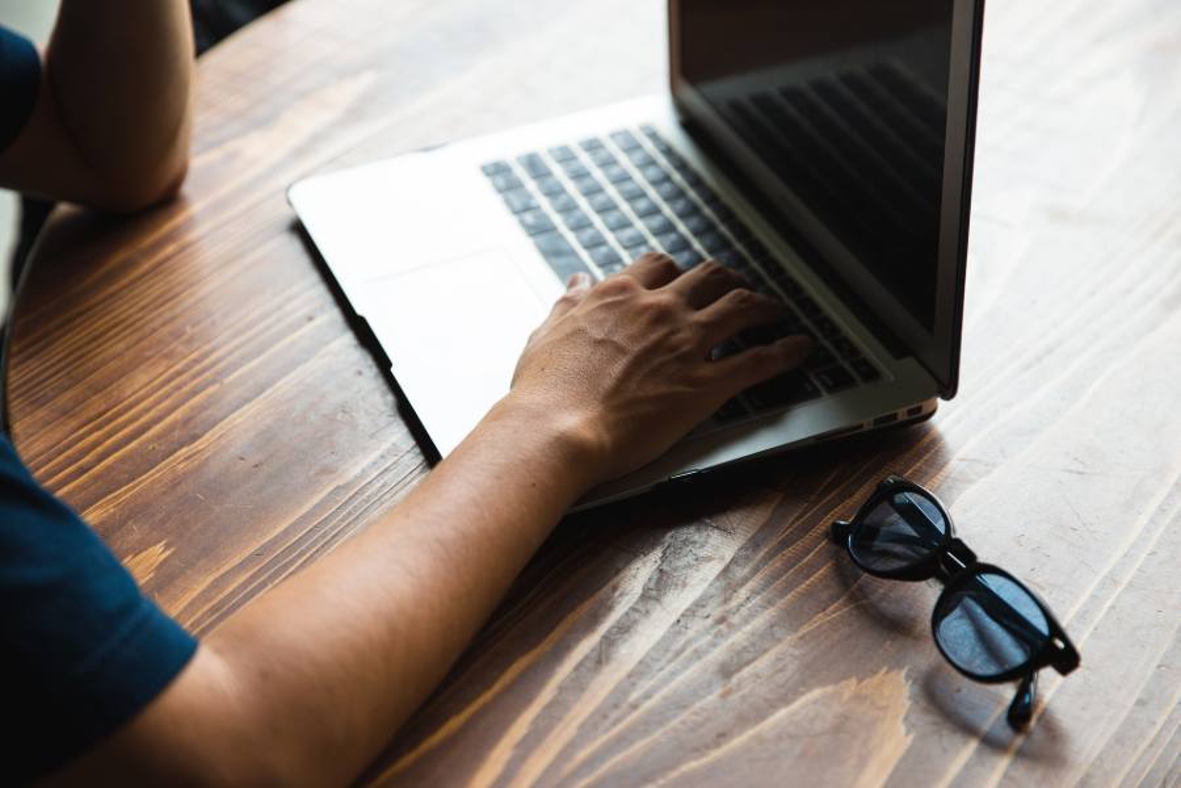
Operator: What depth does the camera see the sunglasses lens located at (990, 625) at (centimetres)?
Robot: 76.7 cm
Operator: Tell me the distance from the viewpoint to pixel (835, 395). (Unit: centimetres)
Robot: 87.4 cm
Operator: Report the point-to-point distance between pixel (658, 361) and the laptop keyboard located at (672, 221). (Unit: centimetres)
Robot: 16.1 cm
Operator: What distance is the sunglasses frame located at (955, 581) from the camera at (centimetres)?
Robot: 78.4 cm
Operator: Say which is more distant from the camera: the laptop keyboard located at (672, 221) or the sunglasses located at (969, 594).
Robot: the laptop keyboard
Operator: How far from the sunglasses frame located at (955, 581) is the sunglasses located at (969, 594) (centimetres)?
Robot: 0.9 cm
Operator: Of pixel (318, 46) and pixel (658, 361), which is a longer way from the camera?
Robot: pixel (318, 46)
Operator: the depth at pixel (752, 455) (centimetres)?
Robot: 85.2 cm
